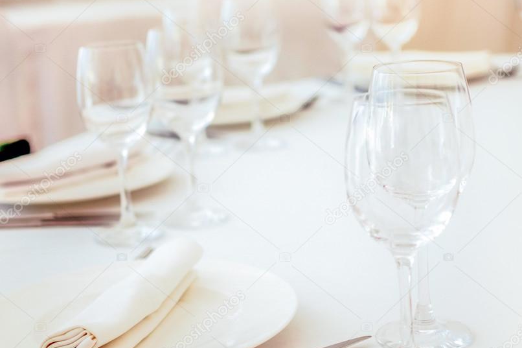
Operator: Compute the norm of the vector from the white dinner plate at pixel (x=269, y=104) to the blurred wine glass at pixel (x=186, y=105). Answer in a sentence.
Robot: The 3D distance between the white dinner plate at pixel (x=269, y=104) and the blurred wine glass at pixel (x=186, y=105) comes to 41.2cm.
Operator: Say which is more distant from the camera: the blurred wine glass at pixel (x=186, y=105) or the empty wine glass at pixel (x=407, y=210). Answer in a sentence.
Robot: Comparing the empty wine glass at pixel (x=407, y=210) and the blurred wine glass at pixel (x=186, y=105), the more distant object is the blurred wine glass.
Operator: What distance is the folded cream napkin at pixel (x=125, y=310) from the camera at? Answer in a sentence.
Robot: From the lens, the folded cream napkin at pixel (x=125, y=310) is about 84.6cm away.
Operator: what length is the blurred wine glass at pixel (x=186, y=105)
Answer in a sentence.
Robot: At full length, the blurred wine glass at pixel (x=186, y=105) measures close to 21.0cm.
